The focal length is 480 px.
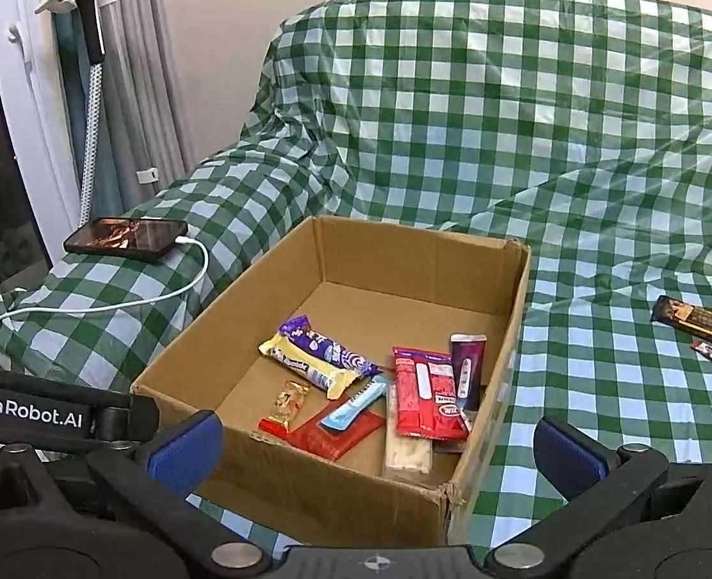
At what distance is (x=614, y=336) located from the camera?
0.550 m

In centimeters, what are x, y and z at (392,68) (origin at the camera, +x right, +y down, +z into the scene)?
(6.1, -38.8, 77.9)

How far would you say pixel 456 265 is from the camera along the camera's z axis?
564 mm

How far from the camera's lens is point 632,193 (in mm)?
664

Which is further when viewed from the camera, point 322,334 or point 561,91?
point 561,91

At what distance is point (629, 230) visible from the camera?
673mm

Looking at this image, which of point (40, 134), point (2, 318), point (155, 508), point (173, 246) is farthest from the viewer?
point (40, 134)

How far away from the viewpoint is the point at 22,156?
37.87 inches

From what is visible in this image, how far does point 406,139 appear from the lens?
809 mm

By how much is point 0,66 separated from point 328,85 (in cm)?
83.5

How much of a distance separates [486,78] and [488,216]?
24.2 cm

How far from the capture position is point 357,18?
771 mm

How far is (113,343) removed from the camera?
1.399 feet

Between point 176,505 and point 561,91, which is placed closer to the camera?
point 176,505

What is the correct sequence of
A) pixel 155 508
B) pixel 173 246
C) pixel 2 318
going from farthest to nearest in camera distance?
pixel 173 246
pixel 2 318
pixel 155 508

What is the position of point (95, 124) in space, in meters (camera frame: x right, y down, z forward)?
(-0.508, -0.321, 0.794)

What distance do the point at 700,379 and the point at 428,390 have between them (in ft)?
1.149

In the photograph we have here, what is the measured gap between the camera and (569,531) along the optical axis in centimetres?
6.0

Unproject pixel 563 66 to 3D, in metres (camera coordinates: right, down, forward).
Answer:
(0.340, -0.374, 0.682)

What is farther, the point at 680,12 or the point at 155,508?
the point at 680,12

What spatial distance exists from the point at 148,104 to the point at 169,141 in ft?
0.407

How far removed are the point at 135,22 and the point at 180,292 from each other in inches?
33.34

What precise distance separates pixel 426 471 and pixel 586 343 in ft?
1.002
